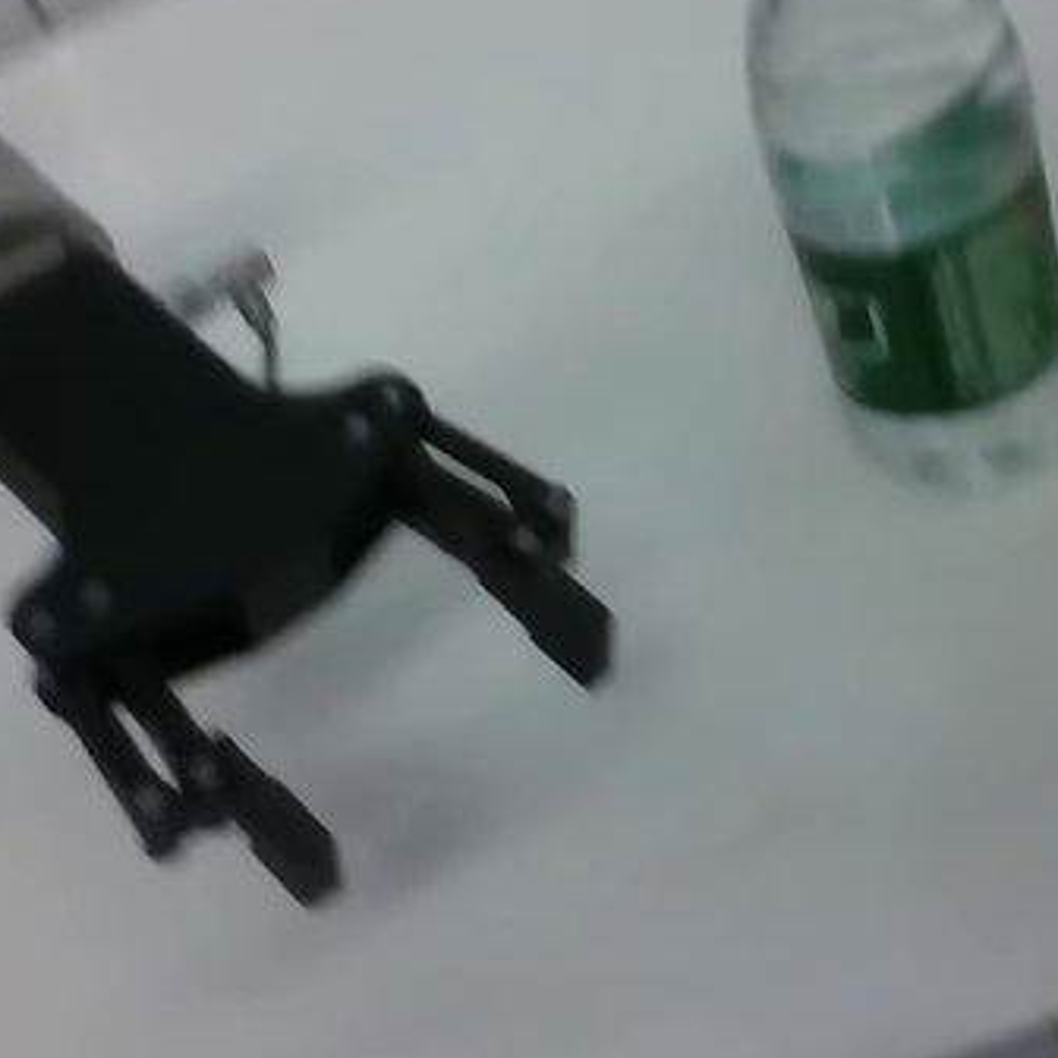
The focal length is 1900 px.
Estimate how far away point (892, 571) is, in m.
0.452
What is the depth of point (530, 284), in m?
0.580
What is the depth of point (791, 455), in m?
0.492
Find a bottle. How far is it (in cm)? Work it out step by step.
Position in the image: (908, 174)
Edge pixels: (760, 151), (1032, 83)
Apparent span = √((1032 - 760)² + (151 - 83)²) = 280 px
Real span ≈ 5.9 cm
Depth = focal length · real span / apparent span = 1900 · 5.9 / 280 = 40.0 cm
